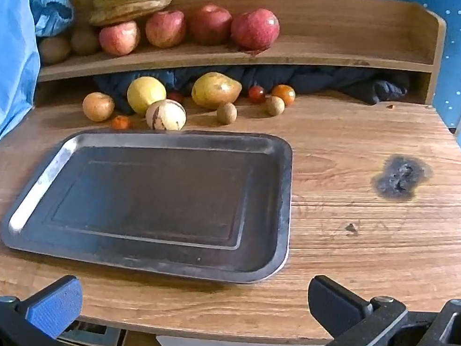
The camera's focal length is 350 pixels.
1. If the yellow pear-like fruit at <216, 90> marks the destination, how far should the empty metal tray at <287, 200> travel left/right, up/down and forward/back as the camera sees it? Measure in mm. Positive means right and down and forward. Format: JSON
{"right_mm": -60, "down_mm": -145, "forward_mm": 129}
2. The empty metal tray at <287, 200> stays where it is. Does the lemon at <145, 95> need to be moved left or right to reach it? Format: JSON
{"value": "right"}
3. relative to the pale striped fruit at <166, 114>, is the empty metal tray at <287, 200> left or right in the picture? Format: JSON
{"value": "right"}
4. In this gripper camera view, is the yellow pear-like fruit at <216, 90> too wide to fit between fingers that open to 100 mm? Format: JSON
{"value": false}
